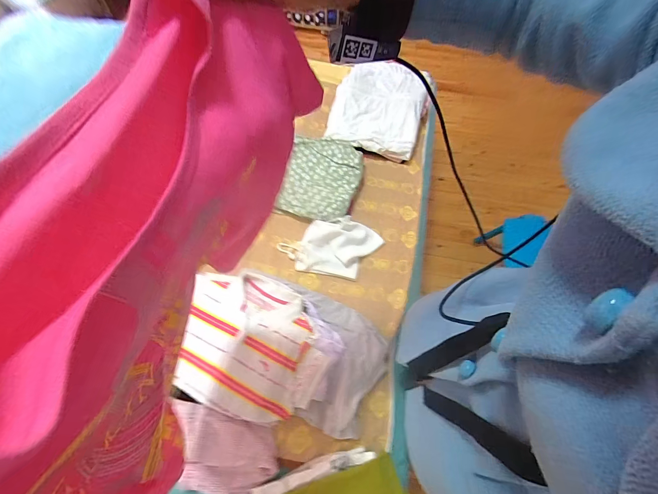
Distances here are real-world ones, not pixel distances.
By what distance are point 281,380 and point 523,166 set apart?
1631mm

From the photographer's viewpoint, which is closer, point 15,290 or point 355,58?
point 15,290

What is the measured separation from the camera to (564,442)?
0.530 feet

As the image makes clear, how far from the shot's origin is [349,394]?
709mm

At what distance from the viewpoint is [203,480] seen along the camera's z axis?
2.043ft

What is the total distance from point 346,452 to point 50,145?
741 mm

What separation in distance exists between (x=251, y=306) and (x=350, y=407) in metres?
0.330

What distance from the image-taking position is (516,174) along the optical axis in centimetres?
160.4

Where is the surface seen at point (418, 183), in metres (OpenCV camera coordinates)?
(0.290, -0.205, 0.996)

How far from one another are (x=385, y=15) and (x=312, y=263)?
0.607m

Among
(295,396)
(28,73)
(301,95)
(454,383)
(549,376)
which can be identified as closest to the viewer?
(549,376)

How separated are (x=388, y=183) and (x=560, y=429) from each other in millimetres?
872

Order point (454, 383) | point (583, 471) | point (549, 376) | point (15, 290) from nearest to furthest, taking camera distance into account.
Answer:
point (15, 290) → point (583, 471) → point (549, 376) → point (454, 383)

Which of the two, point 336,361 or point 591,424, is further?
point 336,361

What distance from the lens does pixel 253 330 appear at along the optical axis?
744 millimetres

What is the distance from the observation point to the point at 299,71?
27.0cm

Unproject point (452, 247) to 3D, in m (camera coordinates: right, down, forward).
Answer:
(0.573, 0.001, 1.430)

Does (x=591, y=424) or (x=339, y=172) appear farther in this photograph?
(x=339, y=172)

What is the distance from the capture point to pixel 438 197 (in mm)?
1512

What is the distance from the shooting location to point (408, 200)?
3.156 feet

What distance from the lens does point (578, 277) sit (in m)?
0.172

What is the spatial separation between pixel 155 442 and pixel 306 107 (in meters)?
0.327

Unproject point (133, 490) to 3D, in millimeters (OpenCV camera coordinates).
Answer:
(-137, 172, 217)
